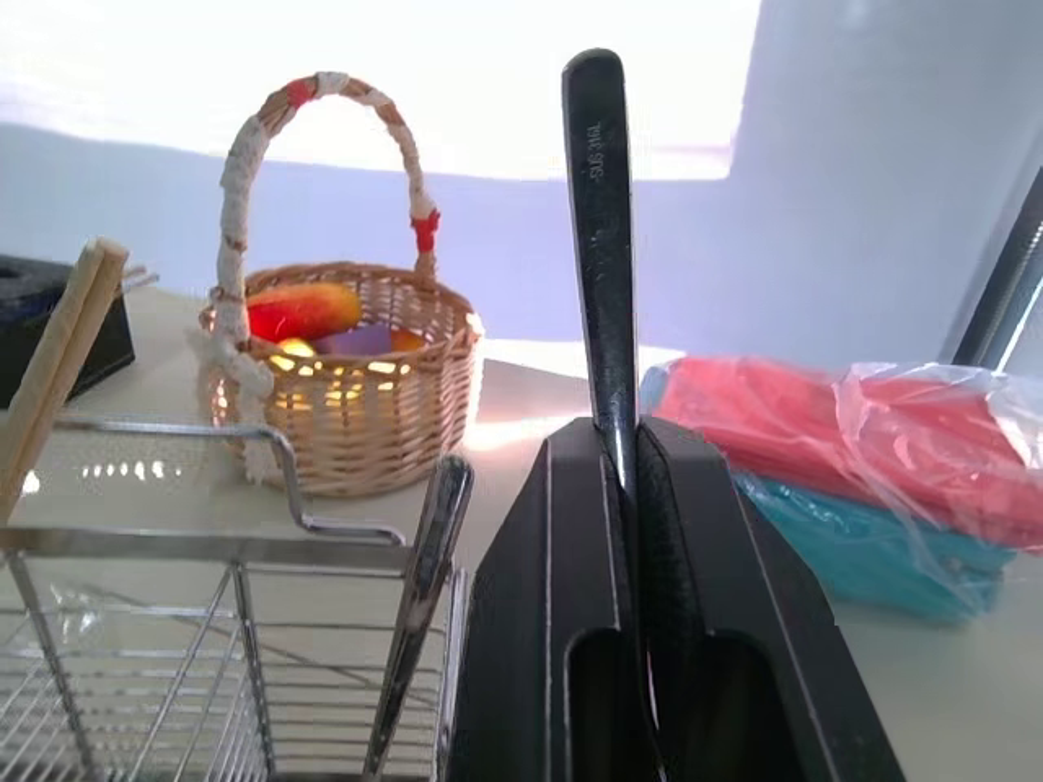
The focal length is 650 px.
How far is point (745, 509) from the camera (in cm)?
7.0
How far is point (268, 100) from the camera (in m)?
0.35
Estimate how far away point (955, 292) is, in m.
0.73
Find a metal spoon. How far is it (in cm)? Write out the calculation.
Pixel: (598, 246)
Endpoints: (591, 49), (614, 464)
Span in pixels = sqrt((614 - 591)**2 + (464 - 49)**2) = 416 px
True span ~ 6.1 cm
Depth = focal length * true span / span in pixels = 650 * 6.1 / 416 = 9.5 cm
